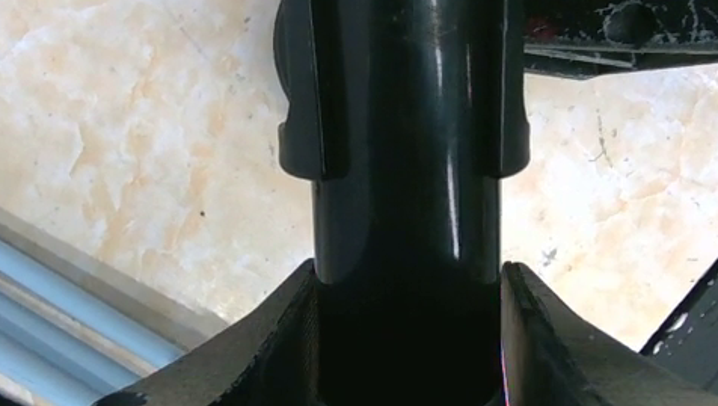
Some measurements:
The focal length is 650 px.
Q1. Which lies at the greater depth: the surface at <373, 370> or the surface at <243, 103>?
[a] the surface at <373, 370> [b] the surface at <243, 103>
A1. [b] the surface at <243, 103>

Q2. When you look at this photo, can you tell me which of the two, the surface at <385, 11> or the surface at <685, 115>, is positioned farther away from the camera that took it?
[a] the surface at <385, 11> [b] the surface at <685, 115>
A2. [b] the surface at <685, 115>

Q3. Tell me the distance between the camera and the surface at <39, 299>.
[a] 33.4 centimeters [b] 15.8 centimeters
A3. [a] 33.4 centimeters

Q4. Estimate the camera's range to the surface at <214, 216>.
[a] 17.7 centimeters [b] 34.5 centimeters
A4. [b] 34.5 centimeters

